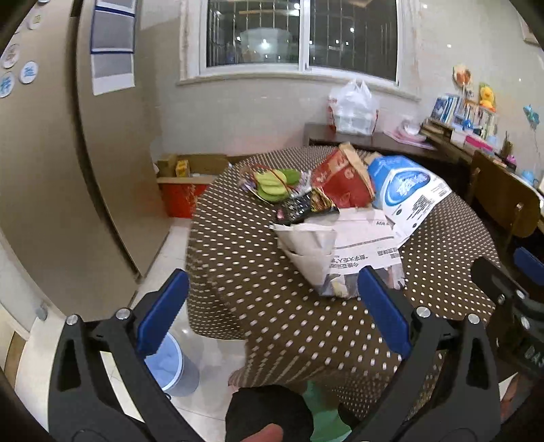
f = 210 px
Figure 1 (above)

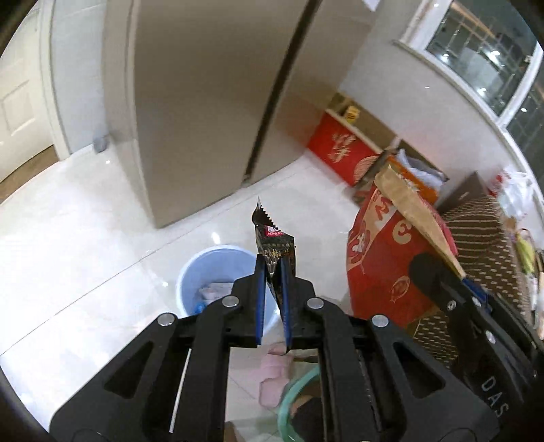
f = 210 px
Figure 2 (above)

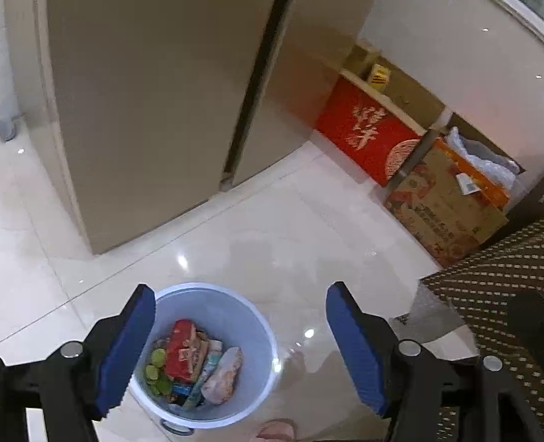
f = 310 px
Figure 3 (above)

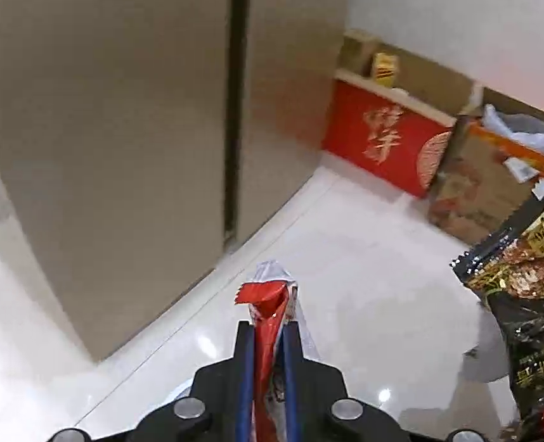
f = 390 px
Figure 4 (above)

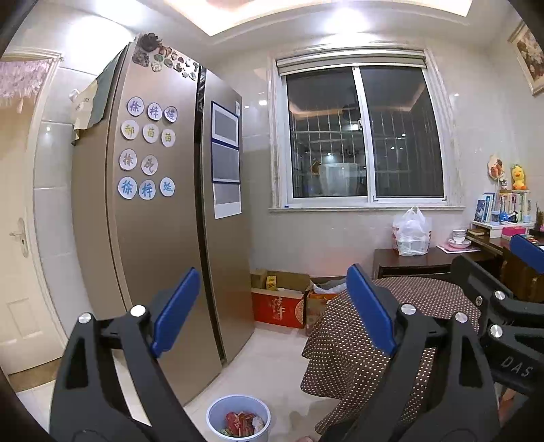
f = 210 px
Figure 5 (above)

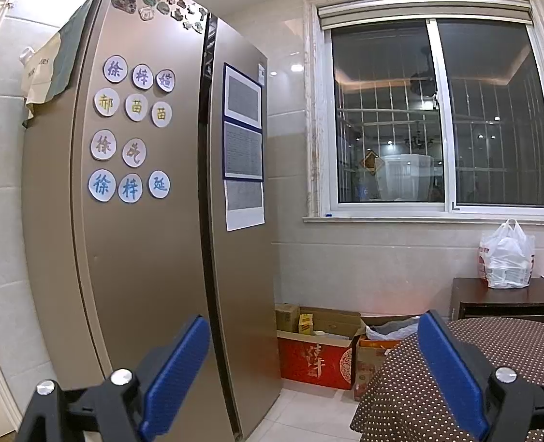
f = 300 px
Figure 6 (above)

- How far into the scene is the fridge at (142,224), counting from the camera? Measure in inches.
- Approximately 28.8 inches.
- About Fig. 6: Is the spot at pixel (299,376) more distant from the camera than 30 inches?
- Yep.
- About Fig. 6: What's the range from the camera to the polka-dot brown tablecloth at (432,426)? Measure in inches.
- Close to 12.8 inches.
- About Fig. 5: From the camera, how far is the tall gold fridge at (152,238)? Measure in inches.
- About 26.5 inches from the camera.
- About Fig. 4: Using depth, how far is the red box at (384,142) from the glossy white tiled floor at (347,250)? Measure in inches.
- Just about 16.0 inches.
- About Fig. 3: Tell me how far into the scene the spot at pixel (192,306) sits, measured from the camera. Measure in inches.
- Its depth is about 21.7 inches.
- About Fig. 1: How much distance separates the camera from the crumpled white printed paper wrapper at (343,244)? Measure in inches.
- About 9.1 inches.
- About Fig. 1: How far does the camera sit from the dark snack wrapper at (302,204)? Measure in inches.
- Roughly 11.4 inches from the viewpoint.
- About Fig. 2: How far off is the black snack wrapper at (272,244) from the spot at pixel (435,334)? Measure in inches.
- Somewhere around 10.9 inches.
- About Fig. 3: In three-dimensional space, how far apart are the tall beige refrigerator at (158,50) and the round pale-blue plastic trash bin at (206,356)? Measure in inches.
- Roughly 22.2 inches.
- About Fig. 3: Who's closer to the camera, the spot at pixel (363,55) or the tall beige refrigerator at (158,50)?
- The tall beige refrigerator at (158,50) is the nearer one.
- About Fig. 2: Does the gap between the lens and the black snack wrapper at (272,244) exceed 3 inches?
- Yep.
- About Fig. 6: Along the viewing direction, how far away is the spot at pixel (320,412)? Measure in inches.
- Roughly 48.4 inches from the viewpoint.
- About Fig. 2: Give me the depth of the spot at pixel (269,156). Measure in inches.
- 35.0 inches.
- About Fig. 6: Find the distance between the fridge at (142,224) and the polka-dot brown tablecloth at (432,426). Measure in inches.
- That's roughly 30.2 inches.
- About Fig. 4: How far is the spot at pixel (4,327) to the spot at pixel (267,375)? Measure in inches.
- The distance is about 36.7 inches.
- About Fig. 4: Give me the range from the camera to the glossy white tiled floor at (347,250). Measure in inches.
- Somewhere near 41.6 inches.
